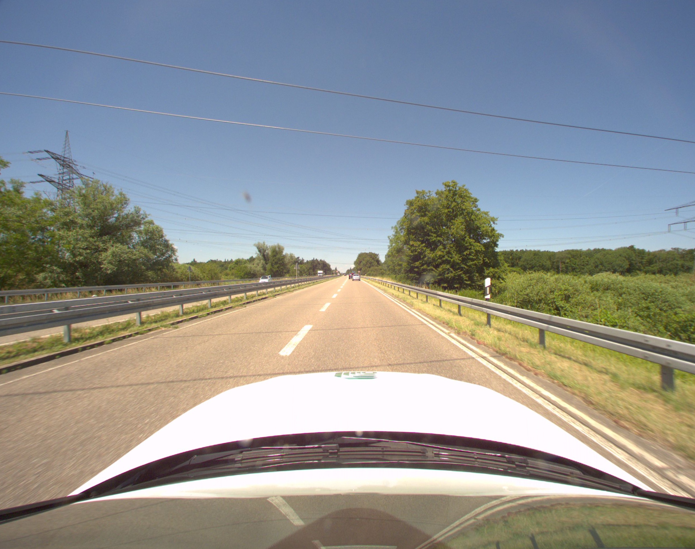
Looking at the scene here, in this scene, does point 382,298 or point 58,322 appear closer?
point 58,322

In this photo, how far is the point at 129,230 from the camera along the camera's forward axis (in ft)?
120

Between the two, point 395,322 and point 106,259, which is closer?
point 395,322

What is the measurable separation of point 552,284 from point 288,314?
15.5 m

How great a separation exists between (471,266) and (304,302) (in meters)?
16.2

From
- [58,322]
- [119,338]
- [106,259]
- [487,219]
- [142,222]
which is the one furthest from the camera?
[142,222]

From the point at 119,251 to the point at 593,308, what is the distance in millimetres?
41289

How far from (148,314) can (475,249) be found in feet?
76.7

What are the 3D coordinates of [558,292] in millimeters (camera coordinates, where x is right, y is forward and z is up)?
(12075, 15234, -1123)

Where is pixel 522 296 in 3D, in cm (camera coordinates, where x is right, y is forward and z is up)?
(1064, 1629, -143)

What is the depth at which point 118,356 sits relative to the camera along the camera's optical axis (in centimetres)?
506

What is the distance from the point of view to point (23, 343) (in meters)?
5.81

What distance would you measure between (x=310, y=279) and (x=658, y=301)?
36.5m

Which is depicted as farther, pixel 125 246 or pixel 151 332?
pixel 125 246

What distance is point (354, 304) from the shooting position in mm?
12670

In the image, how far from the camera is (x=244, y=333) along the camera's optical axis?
6.81 m

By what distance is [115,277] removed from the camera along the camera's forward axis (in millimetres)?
31268

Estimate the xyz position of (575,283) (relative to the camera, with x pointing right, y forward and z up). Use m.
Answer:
(13.58, 15.80, -0.65)

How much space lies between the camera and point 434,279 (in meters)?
24.0

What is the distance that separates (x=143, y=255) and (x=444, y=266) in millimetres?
34361

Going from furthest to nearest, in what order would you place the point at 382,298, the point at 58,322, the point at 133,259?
the point at 133,259, the point at 382,298, the point at 58,322

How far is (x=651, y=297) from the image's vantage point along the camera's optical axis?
15667mm

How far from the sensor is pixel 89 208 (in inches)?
1176
